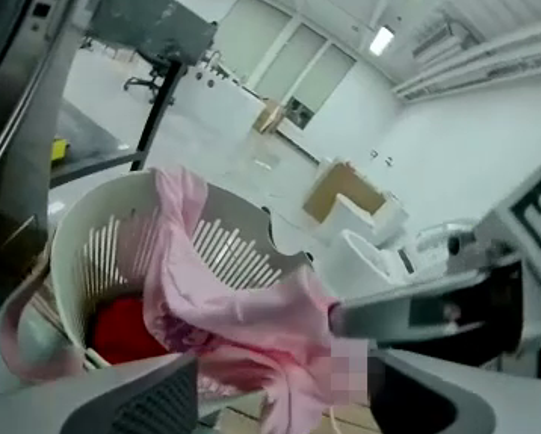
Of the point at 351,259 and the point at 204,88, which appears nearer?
the point at 351,259

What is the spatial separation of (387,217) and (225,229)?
1862mm

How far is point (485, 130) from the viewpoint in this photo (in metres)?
1.551

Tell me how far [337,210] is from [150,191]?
185.8 centimetres

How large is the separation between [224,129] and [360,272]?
253.0 centimetres

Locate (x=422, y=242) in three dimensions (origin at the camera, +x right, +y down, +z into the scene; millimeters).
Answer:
(949, 144, 1242)

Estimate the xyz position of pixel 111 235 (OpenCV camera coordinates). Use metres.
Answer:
(-0.242, 0.022, 0.314)

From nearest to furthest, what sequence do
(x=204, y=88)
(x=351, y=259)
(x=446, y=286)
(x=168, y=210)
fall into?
(x=446, y=286), (x=168, y=210), (x=351, y=259), (x=204, y=88)

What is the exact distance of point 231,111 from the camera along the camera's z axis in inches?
111.68

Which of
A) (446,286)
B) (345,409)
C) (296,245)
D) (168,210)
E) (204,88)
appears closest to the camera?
(446,286)

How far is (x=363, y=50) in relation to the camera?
159.17 inches

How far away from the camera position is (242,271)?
45.6cm

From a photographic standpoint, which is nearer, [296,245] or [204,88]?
[296,245]

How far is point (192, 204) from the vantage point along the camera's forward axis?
1.180ft

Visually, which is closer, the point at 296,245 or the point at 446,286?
the point at 446,286

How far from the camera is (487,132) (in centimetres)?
152.4

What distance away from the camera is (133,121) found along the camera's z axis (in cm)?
180.6

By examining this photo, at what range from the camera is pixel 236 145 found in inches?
111.90

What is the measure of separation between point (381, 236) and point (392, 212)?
0.799 feet

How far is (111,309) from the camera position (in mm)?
350

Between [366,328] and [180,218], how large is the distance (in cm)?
27.7

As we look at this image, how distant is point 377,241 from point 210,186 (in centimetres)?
187.2

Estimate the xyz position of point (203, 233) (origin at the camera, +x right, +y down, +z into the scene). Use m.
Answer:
(-0.129, 0.031, 0.433)
